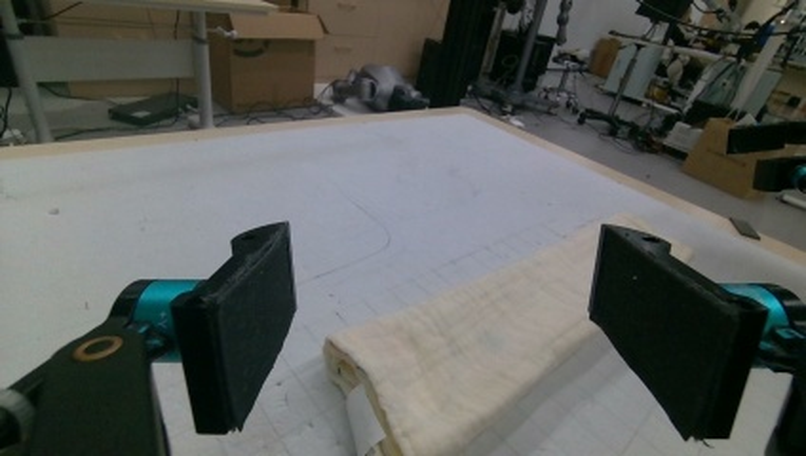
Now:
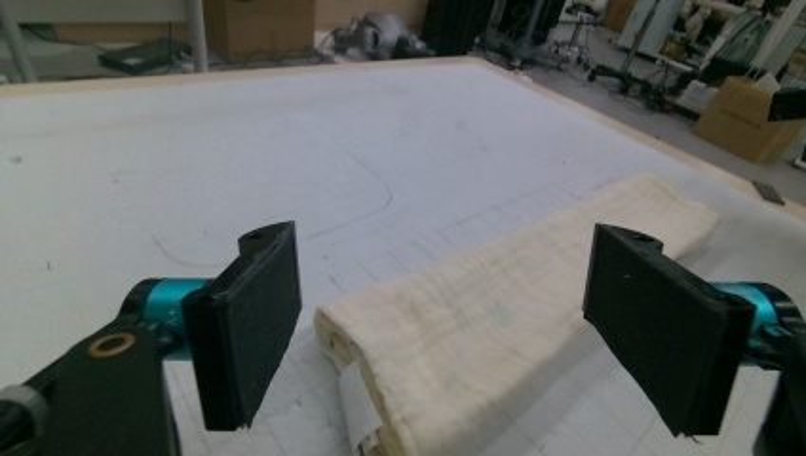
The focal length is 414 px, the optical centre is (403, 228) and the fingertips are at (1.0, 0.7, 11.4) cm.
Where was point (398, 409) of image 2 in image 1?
[399, 424]
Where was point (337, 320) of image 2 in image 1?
[344, 347]
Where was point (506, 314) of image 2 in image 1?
[495, 342]
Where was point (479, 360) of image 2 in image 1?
[471, 382]
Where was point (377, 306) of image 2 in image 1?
[379, 336]
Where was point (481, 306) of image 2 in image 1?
[472, 336]
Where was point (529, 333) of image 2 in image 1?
[516, 358]
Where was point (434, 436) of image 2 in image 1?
[431, 447]
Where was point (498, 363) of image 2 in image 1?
[488, 385]
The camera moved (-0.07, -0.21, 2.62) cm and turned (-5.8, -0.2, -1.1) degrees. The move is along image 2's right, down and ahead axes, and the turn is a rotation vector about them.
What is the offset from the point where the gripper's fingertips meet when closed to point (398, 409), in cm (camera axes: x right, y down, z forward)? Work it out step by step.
In image 1: (399, 424)
Lens distortion: small
Corrected for the turn = (399, 424) rotated by (5.8, 0.2, 1.1) degrees = (397, 375)
Shift in y = 375 - 409 = -34 px
Pixels from centre = 375 - 228 = 147 px
Depth = (focal length × move down - pixels from centre × move ahead) / shift = (414 × (-0.21) - 147 × 2.62) / (-34) = (-86.94 - 385.14) / (-34) = -472.08 / (-34) = 13.9 cm
Right of the camera = (x - centre x) × depth / focal length = (398 - 403) × 13.9 / 414 = -0.2 cm
Down from the camera = (y - centre y) × depth / focal length = (409 - 228) × 13.9 / 414 = 6.1 cm
From the fingertips = (right, down, depth) - fingertips = (-0.2, 6.1, 13.9) - (1.0, 0.7, 11.4) = (-1.2, 5.4, 2.5) cm
Between the fingers? no
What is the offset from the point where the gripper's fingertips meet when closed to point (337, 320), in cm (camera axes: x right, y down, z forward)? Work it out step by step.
In image 1: (344, 347)
Lens distortion: small
Corrected for the turn = (344, 347) rotated by (5.8, 0.2, 1.1) degrees = (345, 302)
Shift in y = 302 - 320 = -18 px
Pixels from centre = 302 - 228 = 74 px
Depth = (focal length × move down - pixels from centre × move ahead) / shift = (414 × (-0.21) - 74 × 2.62) / (-18) = (-86.94 - 193.88) / (-18) = -280.82 / (-18) = 15.6 cm
Right of the camera = (x - centre x) × depth / focal length = (337 - 403) × 15.6 / 414 = -2.5 cm
Down from the camera = (y - centre y) × depth / focal length = (320 - 228) × 15.6 / 414 = 3.5 cm
From the fingertips = (right, down, depth) - fingertips = (-2.5, 3.5, 15.6) - (1.0, 0.7, 11.4) = (-3.5, 2.8, 4.2) cm
Between the fingers? no
